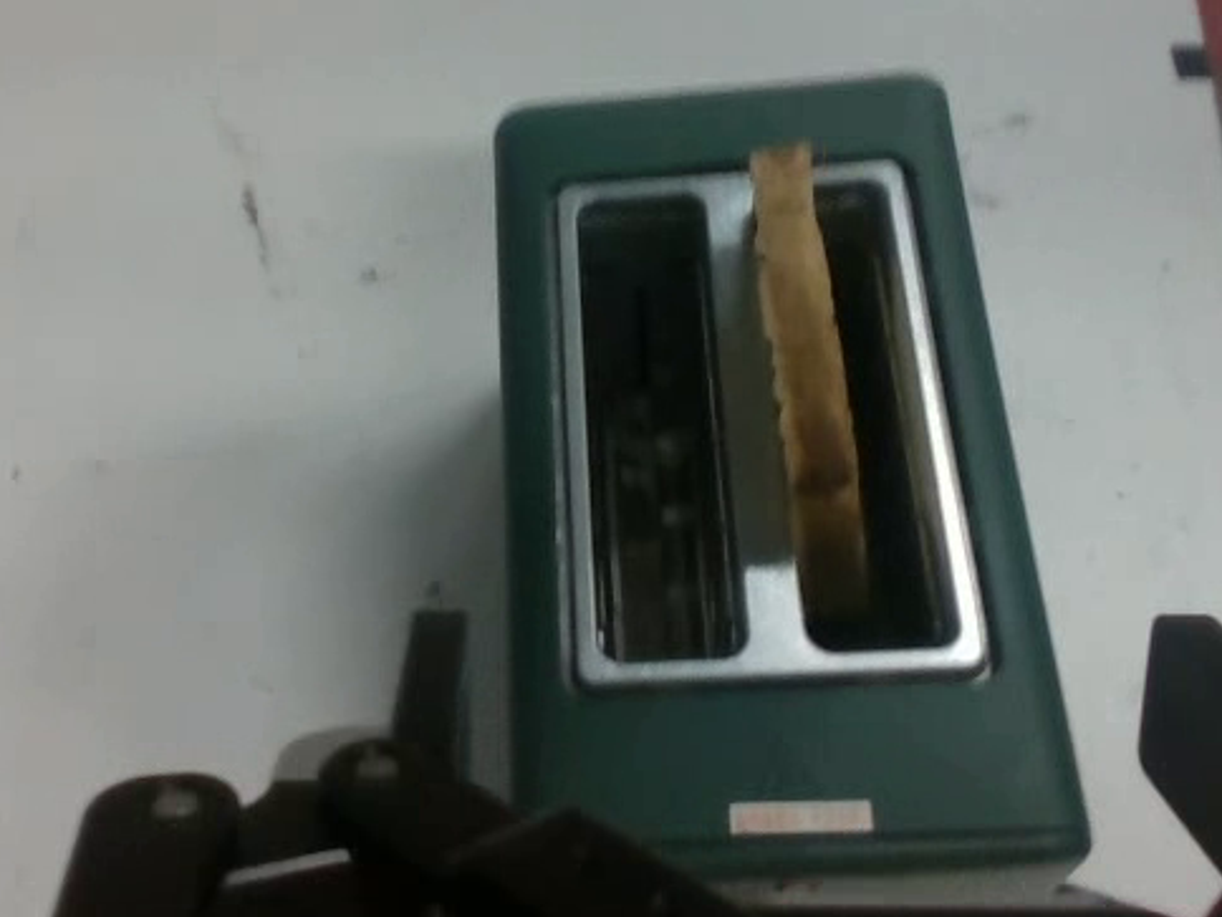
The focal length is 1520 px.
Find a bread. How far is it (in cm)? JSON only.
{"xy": [814, 405], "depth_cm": 33.0}
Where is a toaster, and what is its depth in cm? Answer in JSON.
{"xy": [536, 405], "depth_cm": 39.1}
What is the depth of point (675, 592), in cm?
44.3
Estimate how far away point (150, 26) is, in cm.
67.9
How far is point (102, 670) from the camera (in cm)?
53.7
